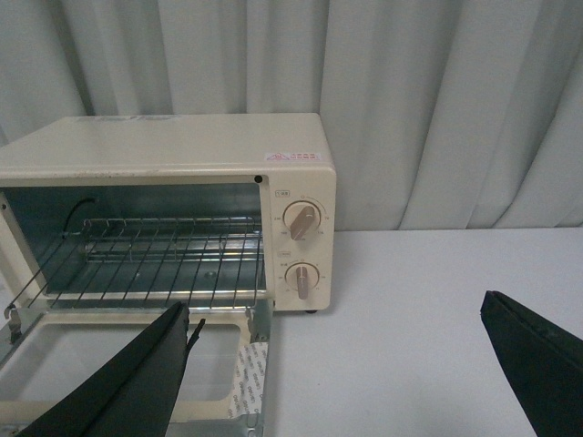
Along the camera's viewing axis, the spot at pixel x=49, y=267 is 41.8 cm out.
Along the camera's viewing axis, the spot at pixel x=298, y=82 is 48.2 cm out.
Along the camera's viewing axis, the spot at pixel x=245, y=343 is 39.1 cm out.
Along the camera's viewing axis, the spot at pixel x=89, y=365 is 38.9 cm out.
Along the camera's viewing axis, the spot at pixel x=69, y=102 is 48.7 cm out.
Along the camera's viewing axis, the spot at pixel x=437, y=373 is 38.2 cm out.
